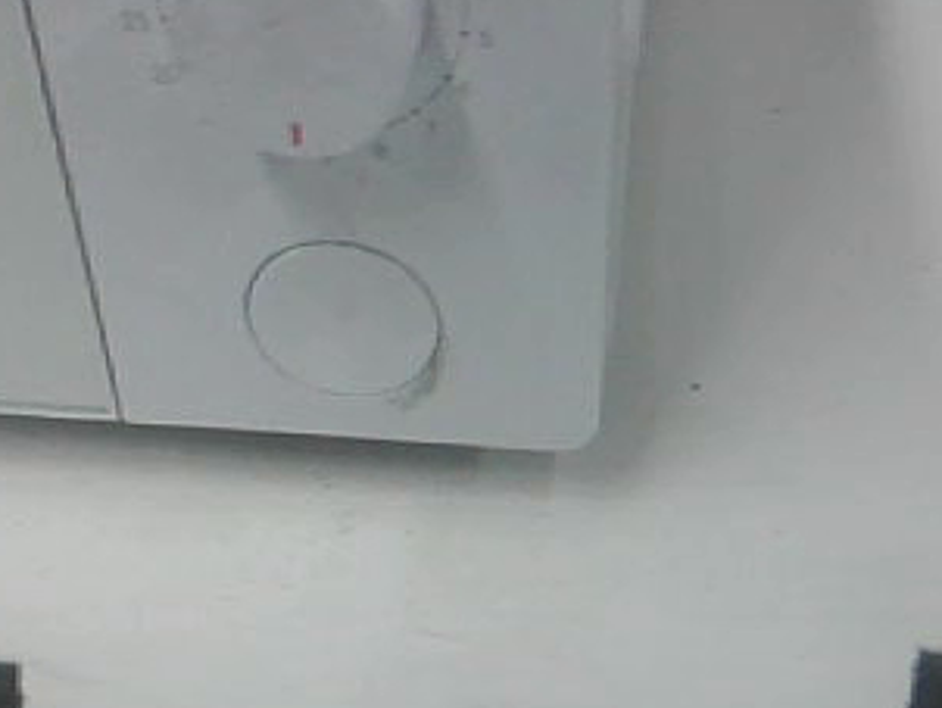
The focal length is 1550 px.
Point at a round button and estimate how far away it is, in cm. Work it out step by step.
Position in the image: (341, 313)
Edge pixels: (251, 319), (438, 319)
Size in pixels = 438 − 251 = 187 px
Real size ≈ 3.4 cm
Depth = focal length × real size / size in pixels = 1550 × 3.4 / 187 = 28.2 cm
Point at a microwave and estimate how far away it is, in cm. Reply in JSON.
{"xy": [138, 54], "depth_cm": 25.2}
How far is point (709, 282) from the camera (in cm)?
36.7
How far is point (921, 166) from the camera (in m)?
0.406
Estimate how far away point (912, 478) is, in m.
0.314
